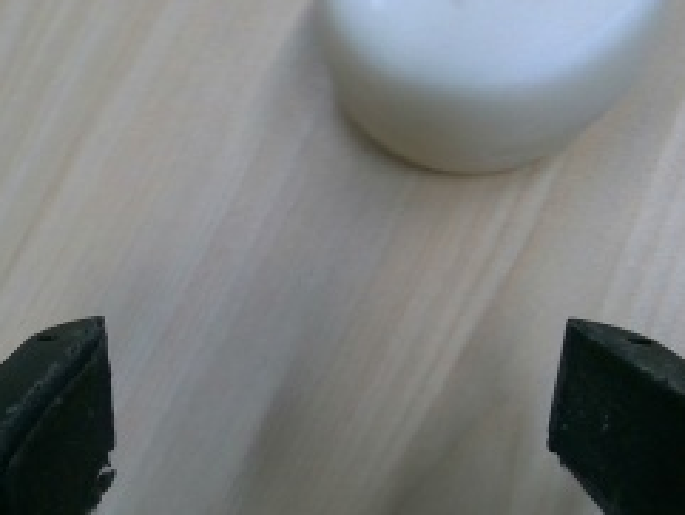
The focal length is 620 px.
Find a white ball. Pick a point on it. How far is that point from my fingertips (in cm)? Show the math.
Where the fingertips would meet: pixel (331, 357), depth ~ 11.4 cm
White ball: pixel (481, 61), depth ~ 10.6 cm
Forward = object depth - fingertip depth = 10.6 - 11.4 = -0.8 cm
Right of the fingertips ~ 2.5 cm
Down from the fingertips ~ -5.1 cm
Straight-line distance = sqrt(forward**2 + right**2 + down**2) = sqrt((-0.8)**2 + 2.5**2 + (-5.1)**2) = 5.7 cm
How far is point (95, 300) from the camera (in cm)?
15.0
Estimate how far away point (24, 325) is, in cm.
15.3
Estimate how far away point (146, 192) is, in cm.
15.4
